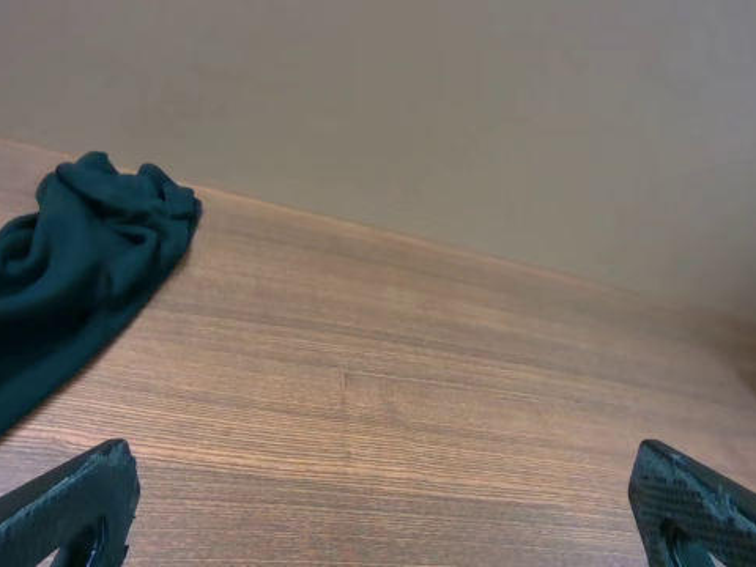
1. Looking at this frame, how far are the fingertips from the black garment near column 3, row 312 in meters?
0.275
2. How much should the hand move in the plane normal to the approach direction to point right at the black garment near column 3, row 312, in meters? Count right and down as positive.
[-0.208, 0.062]
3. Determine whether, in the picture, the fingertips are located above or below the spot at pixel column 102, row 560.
above
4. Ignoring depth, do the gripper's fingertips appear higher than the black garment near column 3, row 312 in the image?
no
